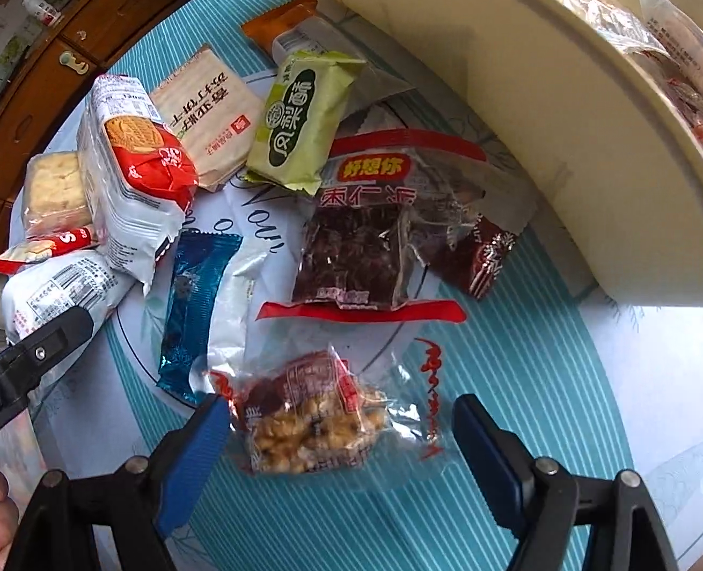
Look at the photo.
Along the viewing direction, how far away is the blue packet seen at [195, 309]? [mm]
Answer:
129 mm
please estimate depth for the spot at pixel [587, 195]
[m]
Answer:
0.086 m
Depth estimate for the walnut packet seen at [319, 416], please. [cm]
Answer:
11.3 cm
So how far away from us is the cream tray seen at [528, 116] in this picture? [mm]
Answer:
93 mm
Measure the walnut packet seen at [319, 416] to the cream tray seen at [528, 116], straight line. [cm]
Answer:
13.3 cm
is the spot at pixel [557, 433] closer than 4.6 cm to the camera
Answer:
no
